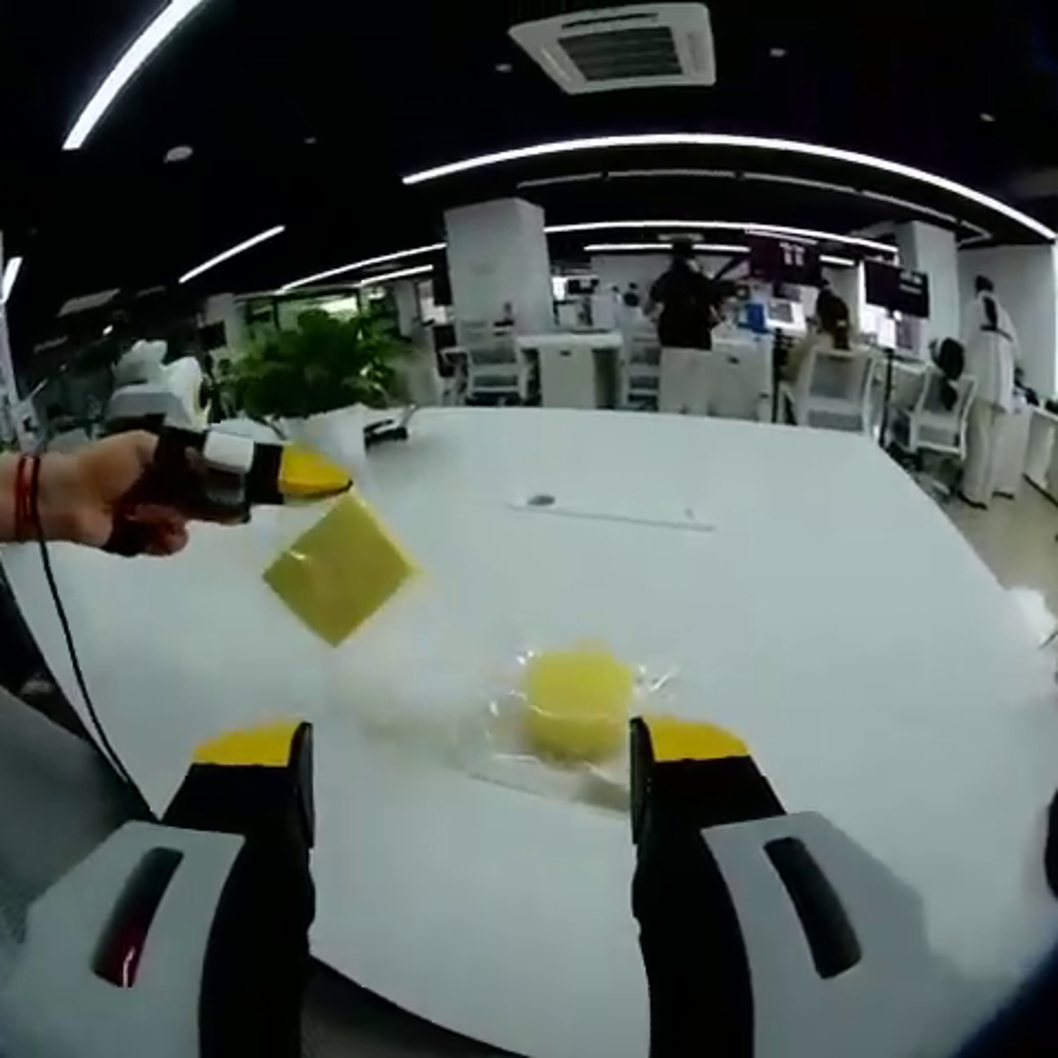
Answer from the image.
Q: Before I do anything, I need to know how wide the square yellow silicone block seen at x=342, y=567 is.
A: 3.1 inches.
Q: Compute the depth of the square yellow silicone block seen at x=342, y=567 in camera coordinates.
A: 11.3 inches.
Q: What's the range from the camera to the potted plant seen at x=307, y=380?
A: 30.0 inches.
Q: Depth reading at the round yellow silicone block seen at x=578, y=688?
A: 11.6 inches.
